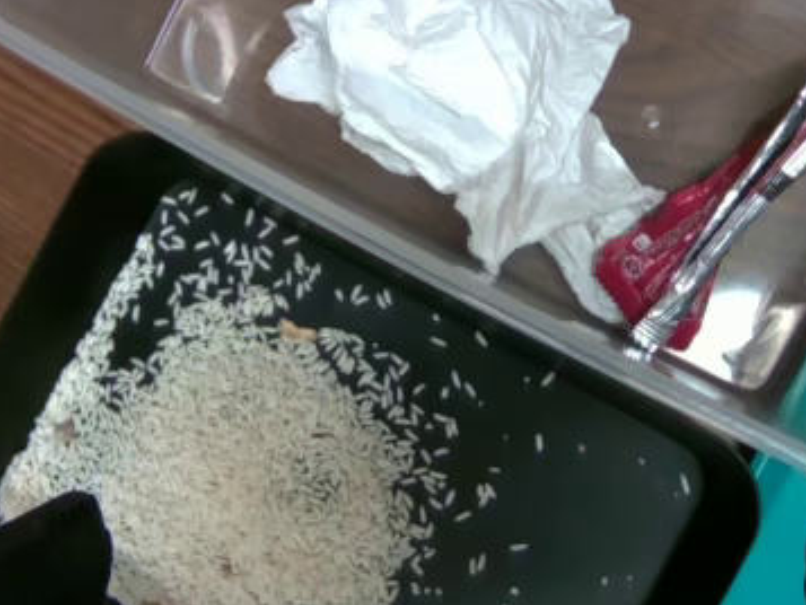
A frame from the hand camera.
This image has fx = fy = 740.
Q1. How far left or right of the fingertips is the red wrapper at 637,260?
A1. 0.063 m to the right

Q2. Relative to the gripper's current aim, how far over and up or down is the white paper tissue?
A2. 0.001 m to the right, 0.036 m up

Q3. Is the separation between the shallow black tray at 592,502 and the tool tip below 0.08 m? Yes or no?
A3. no

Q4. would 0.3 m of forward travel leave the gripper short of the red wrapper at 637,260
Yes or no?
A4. no

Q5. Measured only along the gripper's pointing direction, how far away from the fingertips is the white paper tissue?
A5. approx. 0.209 m

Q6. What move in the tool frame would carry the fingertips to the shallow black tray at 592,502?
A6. 0.050 m to the right, 0.128 m down, 0.143 m forward

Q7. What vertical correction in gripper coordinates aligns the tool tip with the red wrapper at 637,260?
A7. 0.039 m down

